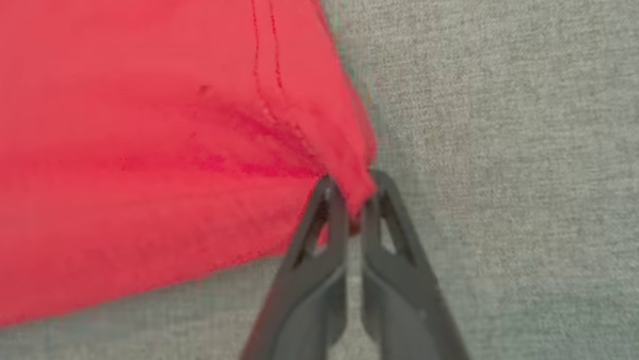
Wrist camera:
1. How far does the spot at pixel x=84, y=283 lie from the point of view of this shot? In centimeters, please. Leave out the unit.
16.1
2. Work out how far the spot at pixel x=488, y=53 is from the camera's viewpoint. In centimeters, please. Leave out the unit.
15.6
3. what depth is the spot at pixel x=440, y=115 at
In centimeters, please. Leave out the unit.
15.7
